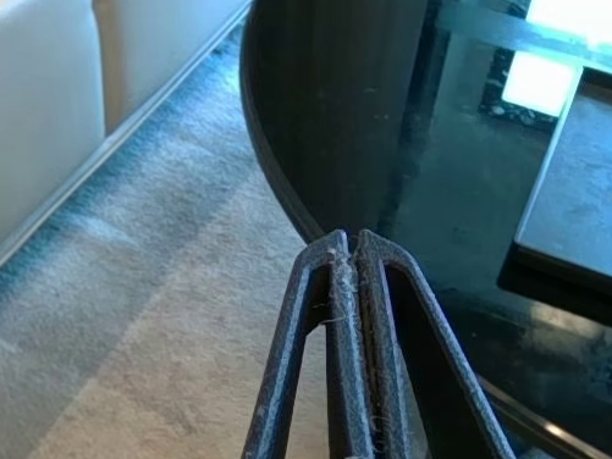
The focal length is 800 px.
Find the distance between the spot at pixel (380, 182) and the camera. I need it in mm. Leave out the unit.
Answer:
582
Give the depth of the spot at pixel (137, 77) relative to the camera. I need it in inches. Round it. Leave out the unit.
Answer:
43
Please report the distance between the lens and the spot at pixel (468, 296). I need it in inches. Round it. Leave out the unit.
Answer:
20
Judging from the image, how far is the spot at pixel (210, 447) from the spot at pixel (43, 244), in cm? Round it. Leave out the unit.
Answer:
42
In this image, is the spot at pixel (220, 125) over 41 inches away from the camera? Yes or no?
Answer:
yes
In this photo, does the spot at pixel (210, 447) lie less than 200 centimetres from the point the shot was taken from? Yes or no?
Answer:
yes
